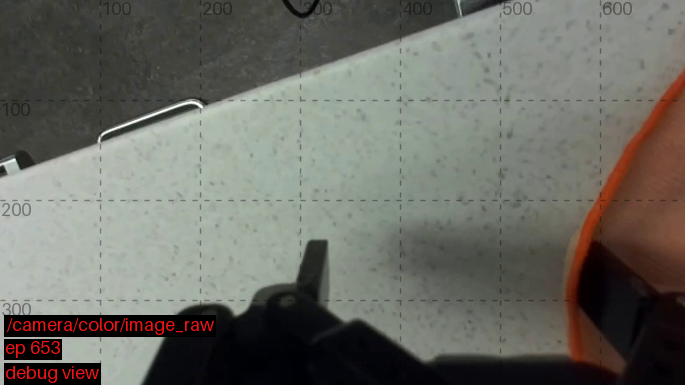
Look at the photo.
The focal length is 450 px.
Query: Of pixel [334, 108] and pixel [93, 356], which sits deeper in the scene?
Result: pixel [93, 356]
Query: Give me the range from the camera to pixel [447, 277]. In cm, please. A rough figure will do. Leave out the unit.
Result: 18
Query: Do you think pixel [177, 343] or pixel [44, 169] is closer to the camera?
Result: pixel [177, 343]
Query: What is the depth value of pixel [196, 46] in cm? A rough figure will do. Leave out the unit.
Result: 115
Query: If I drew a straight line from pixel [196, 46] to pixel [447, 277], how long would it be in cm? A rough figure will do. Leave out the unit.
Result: 112
